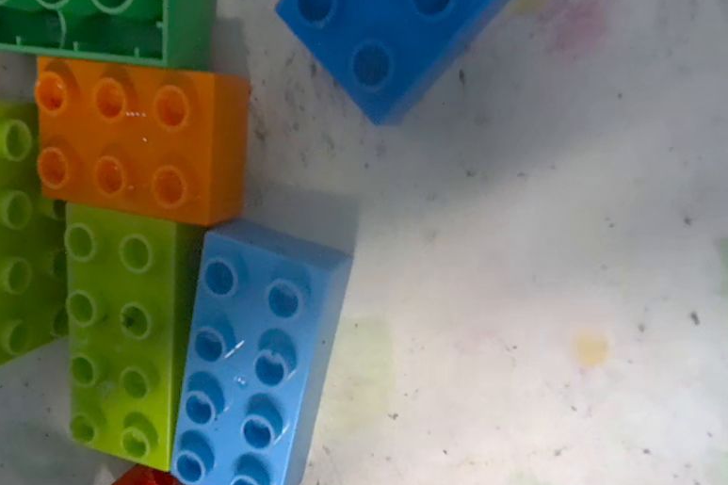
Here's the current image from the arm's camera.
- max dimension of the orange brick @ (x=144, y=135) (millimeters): 50
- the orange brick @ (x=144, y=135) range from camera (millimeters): 148
